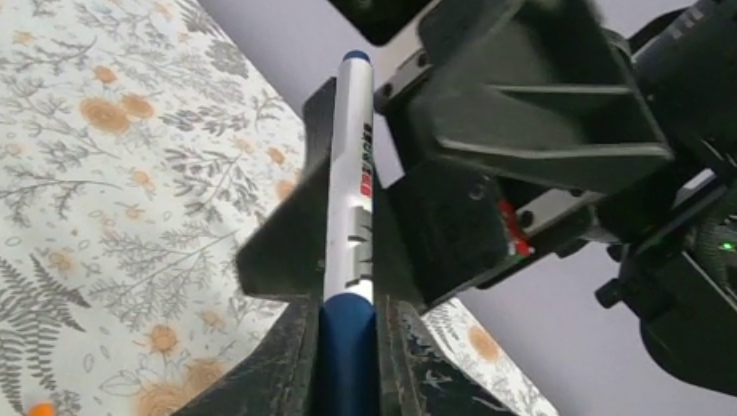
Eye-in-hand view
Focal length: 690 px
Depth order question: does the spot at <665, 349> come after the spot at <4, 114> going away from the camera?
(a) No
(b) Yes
a
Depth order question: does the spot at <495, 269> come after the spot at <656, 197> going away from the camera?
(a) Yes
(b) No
b
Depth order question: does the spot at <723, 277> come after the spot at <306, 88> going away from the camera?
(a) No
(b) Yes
a
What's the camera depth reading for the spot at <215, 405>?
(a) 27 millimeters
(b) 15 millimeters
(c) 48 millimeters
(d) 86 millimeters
d
